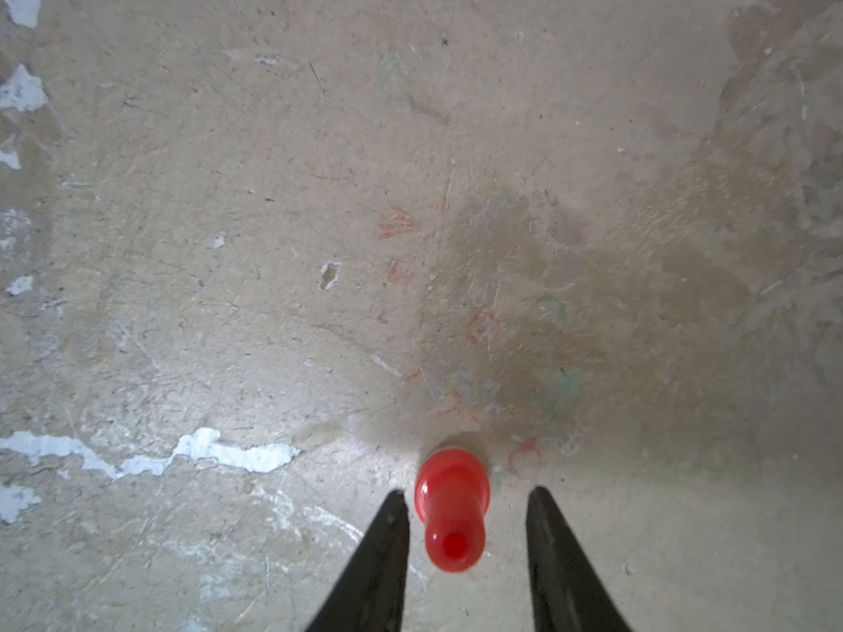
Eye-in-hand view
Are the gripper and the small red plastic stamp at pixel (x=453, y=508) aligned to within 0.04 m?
Yes
